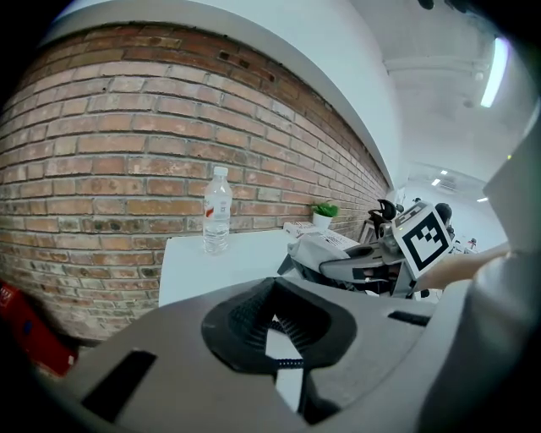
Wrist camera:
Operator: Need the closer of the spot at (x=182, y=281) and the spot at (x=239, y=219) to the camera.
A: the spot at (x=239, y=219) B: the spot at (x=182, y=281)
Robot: B: the spot at (x=182, y=281)
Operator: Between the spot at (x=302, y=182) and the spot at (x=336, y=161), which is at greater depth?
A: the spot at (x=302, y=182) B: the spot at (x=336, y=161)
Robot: B: the spot at (x=336, y=161)
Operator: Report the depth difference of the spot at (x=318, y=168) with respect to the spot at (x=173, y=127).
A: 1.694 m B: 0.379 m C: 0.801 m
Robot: B: 0.379 m
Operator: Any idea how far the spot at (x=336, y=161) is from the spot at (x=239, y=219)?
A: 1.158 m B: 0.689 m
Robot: B: 0.689 m
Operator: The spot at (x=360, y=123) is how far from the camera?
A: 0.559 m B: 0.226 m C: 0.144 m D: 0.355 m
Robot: A: 0.559 m
